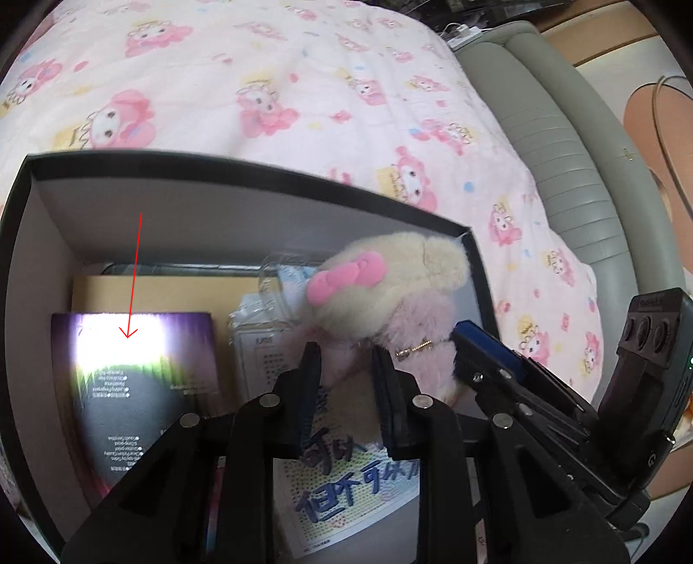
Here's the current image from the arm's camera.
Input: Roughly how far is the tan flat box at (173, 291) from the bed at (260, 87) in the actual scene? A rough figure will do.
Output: Somewhere around 224 mm.
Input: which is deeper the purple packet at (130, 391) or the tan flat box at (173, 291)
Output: The tan flat box is further away.
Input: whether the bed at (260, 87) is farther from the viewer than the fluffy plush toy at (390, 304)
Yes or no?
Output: yes
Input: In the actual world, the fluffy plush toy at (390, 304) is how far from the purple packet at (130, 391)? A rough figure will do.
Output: ~136 mm
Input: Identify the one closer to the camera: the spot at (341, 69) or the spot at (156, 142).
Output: The spot at (156, 142) is nearer.
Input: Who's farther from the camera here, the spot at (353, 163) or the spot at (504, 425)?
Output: The spot at (353, 163) is farther.
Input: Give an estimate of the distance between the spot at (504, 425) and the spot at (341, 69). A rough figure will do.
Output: My estimate is 461 mm.
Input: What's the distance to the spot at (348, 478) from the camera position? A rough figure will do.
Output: Close to 149 mm.
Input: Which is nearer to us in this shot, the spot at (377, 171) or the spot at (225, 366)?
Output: The spot at (225, 366) is nearer.
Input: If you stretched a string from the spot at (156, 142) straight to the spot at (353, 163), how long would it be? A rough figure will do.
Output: That's roughly 184 mm.
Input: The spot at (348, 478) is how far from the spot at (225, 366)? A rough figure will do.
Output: 115 mm
